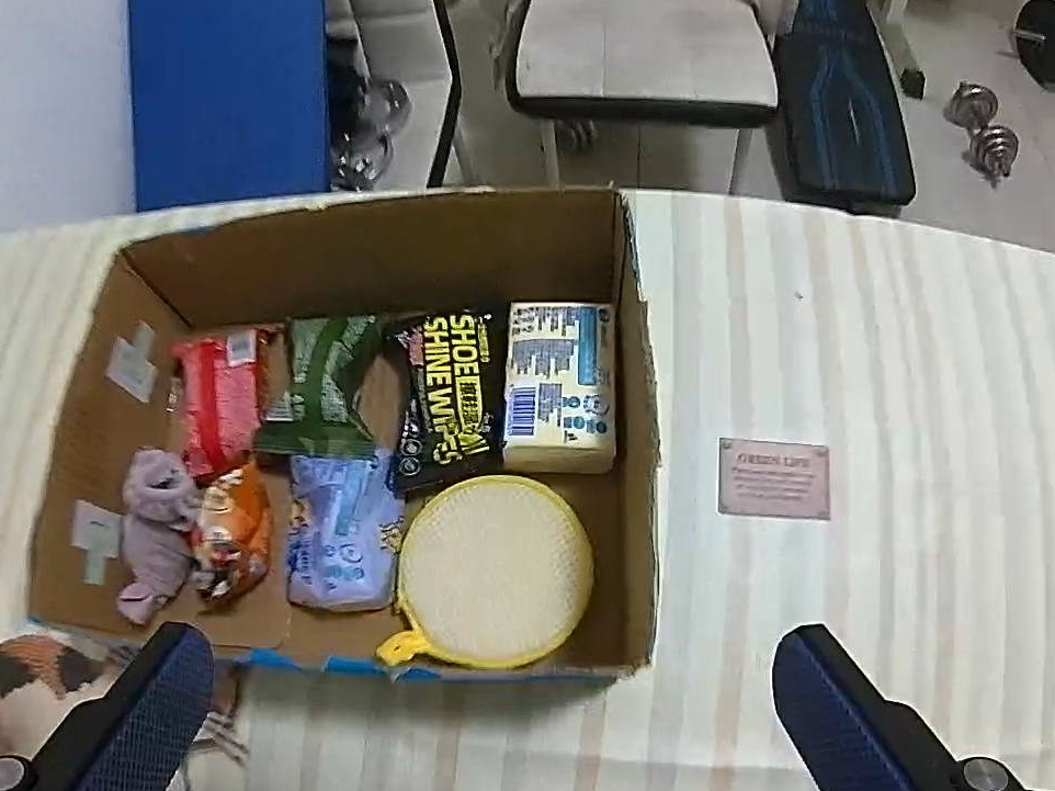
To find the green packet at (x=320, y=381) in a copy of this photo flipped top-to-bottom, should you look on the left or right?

left

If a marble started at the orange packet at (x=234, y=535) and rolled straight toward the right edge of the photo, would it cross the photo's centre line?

yes

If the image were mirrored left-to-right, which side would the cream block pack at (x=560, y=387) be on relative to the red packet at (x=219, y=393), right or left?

left

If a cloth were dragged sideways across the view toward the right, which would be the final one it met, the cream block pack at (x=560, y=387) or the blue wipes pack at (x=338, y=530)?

the cream block pack

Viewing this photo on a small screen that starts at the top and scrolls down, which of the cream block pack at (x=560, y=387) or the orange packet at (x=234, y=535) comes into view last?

the orange packet

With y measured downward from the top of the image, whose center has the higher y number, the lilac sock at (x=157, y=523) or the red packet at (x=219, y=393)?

the lilac sock

